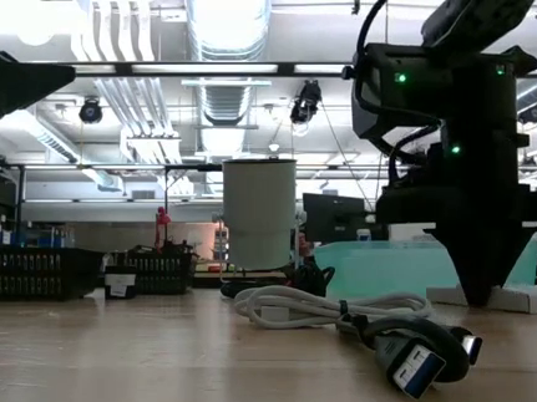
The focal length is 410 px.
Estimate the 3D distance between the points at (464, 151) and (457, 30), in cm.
9.3
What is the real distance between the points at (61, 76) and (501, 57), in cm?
38.1
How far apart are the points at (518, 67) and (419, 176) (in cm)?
11.3
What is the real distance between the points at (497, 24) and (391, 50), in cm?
8.4
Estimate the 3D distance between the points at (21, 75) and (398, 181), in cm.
35.8
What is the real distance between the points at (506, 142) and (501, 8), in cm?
10.6
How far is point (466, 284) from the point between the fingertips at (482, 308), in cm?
2.4
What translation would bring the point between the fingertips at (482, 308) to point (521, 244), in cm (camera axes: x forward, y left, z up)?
-1.7, -2.0, 5.5
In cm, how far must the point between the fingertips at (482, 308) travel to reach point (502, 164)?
12.1
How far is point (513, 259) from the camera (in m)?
0.332
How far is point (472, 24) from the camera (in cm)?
31.4
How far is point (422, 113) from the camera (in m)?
0.327
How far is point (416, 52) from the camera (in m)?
0.340
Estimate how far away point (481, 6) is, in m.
0.311
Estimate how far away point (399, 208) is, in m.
0.311
